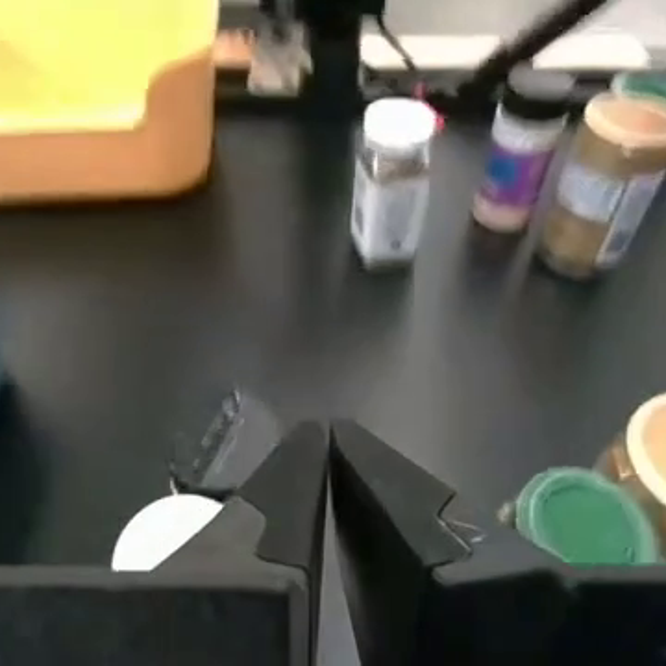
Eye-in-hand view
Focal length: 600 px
1. Which side of the white lid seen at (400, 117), right or left, should a spoon go if it must sit between the white lid and the green-lidded jar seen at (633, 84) in the picture?
right
2. A pointer held at the white lid should indicate the green-lidded jar. Which way in the image does it aim horizontally, left or right?
right
